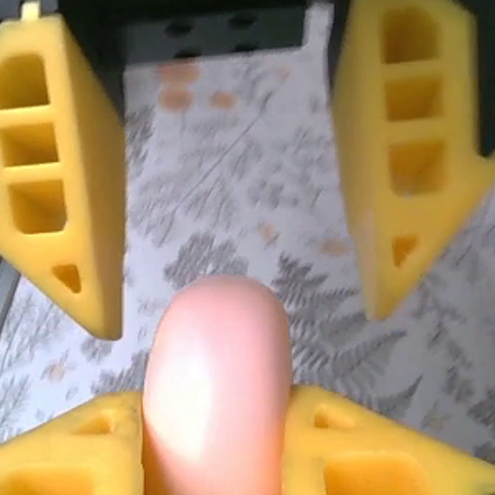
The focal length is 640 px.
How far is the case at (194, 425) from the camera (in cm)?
7.8
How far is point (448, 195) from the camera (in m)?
0.115
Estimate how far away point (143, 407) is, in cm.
8.4
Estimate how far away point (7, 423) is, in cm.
32.2
